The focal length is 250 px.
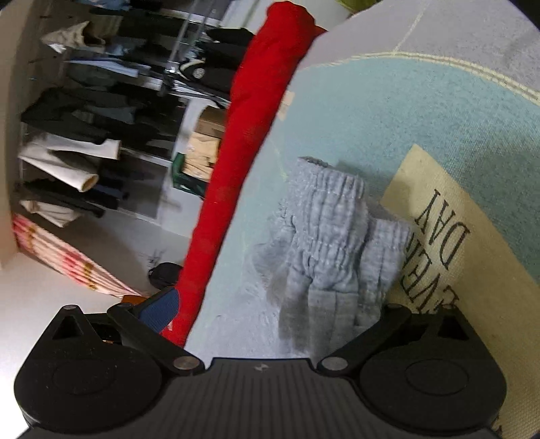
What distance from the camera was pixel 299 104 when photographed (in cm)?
43.9

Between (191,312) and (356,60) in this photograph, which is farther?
(191,312)

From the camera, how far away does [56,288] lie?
1715 mm

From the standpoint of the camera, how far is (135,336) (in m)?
0.070

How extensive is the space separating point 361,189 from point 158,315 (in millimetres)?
107

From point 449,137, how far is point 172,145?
9.287 ft

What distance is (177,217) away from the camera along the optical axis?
302.0 cm

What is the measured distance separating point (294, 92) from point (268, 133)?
0.551 ft

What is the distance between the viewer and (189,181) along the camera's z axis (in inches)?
81.97

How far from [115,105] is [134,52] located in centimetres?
57.1

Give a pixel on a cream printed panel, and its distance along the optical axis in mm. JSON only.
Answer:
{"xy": [449, 256], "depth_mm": 92}

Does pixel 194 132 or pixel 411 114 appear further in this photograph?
pixel 194 132

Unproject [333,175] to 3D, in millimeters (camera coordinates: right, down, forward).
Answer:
(32, -25, 109)

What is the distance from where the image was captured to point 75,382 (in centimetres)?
4.5

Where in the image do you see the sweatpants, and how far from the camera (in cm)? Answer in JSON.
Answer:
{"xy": [331, 243], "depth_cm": 10.6}

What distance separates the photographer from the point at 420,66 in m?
0.133

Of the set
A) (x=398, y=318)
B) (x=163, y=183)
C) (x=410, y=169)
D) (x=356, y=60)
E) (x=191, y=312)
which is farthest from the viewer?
(x=163, y=183)

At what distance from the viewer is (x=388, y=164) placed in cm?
15.3

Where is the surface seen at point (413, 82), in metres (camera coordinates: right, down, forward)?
(0.112, -0.110, 0.139)
